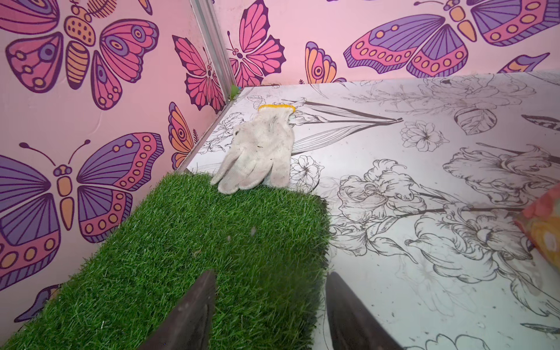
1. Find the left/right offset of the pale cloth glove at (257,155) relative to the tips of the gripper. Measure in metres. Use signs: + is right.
-0.022
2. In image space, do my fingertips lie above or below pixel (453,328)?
above
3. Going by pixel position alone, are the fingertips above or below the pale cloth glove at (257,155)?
below
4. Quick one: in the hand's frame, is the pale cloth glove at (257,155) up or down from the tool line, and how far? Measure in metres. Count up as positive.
-0.035
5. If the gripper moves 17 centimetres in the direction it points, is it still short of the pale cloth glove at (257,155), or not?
yes
